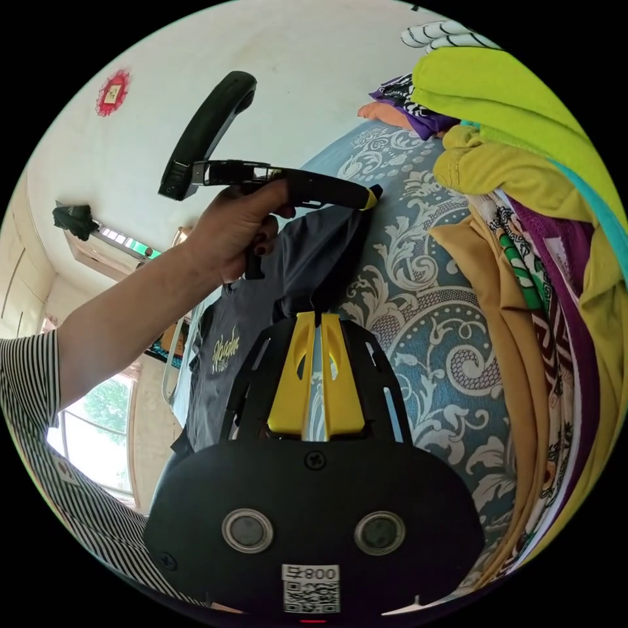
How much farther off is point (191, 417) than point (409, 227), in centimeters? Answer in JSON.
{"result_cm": 33.3}

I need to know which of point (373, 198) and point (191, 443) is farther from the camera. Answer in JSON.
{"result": "point (191, 443)"}

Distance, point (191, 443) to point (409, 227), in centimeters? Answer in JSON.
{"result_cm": 77.6}

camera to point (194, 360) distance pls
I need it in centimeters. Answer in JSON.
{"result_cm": 64.8}

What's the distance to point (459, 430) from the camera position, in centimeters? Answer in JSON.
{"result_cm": 8.7}

